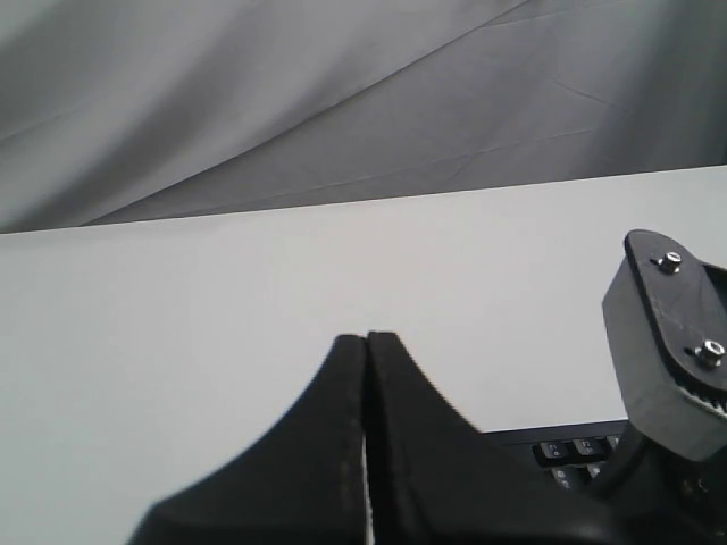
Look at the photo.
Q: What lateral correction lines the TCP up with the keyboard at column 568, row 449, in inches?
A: 4.4 inches to the right, approximately.
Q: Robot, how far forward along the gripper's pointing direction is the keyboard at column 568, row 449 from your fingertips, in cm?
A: 15.2 centimeters.
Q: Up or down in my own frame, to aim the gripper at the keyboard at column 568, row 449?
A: Go down.
